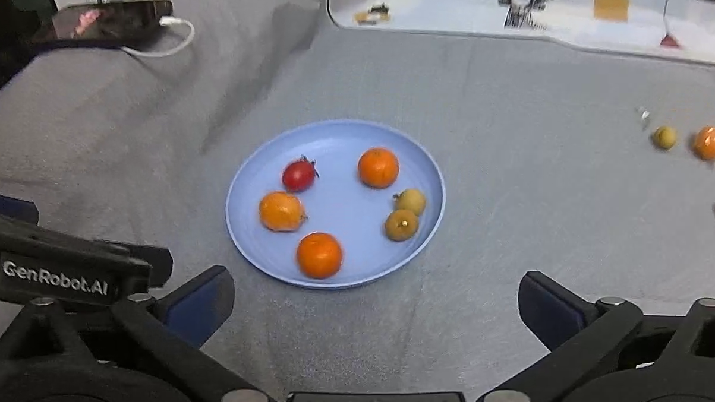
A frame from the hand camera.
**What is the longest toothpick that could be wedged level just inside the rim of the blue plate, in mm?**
186 millimetres

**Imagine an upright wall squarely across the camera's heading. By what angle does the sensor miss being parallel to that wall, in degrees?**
50 deg

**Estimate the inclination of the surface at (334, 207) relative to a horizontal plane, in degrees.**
2 deg

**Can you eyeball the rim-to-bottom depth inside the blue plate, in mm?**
21 millimetres

